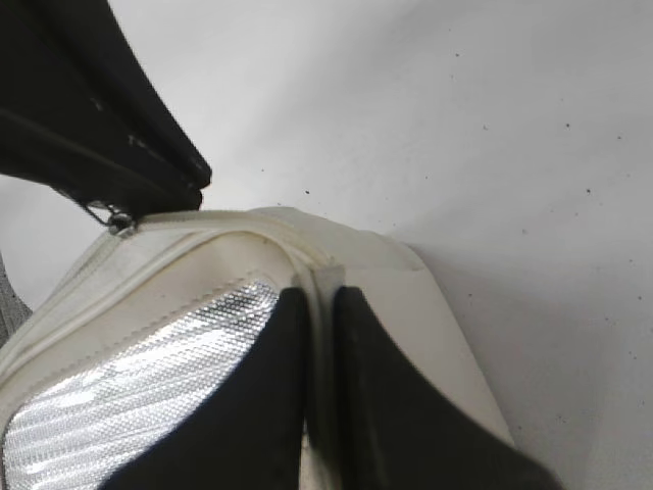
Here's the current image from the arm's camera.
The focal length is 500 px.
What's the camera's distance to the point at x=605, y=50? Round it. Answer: roughly 21 centimetres
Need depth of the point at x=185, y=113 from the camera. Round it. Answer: roughly 29 centimetres
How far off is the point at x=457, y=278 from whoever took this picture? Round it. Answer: roughly 23 centimetres
